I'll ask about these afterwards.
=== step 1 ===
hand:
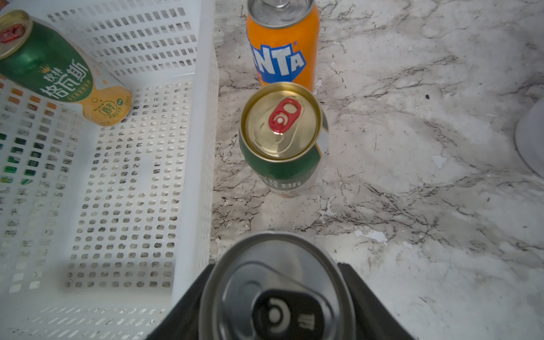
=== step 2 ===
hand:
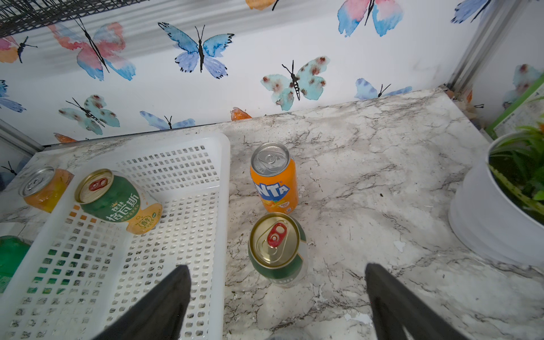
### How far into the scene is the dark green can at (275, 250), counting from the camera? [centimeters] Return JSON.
{"value_cm": 19.2}

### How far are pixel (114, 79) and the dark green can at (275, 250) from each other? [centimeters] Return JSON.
{"value_cm": 51.8}

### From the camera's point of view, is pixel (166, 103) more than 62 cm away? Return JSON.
{"value": false}

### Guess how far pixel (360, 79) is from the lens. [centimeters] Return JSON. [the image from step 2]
{"value_cm": 43.1}

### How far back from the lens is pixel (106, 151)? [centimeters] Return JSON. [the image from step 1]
{"value_cm": 26.8}

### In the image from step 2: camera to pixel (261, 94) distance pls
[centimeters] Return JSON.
{"value_cm": 45.9}

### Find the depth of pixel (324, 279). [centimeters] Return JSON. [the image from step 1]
{"value_cm": 6.6}

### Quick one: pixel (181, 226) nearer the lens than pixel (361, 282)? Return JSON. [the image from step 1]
{"value": false}

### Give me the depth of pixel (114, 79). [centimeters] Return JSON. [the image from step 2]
{"value_cm": 43.7}

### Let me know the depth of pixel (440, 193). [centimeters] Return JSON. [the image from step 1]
{"value_cm": 20.4}

